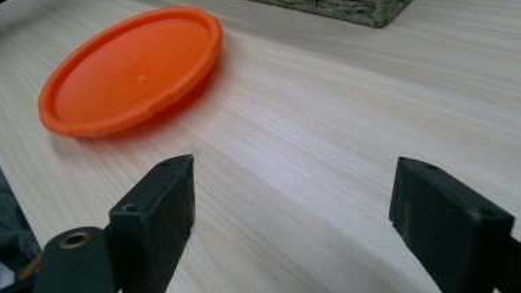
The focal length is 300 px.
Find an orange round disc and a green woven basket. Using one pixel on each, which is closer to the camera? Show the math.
Orange round disc: at (136, 66), depth ~ 25.0 cm
Green woven basket: at (362, 4), depth ~ 20.9 cm
Compare the depths: 20.9 < 25.0
Closer to the camera: green woven basket
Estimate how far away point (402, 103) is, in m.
0.168
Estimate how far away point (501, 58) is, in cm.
17.0
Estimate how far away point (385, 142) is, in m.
0.156
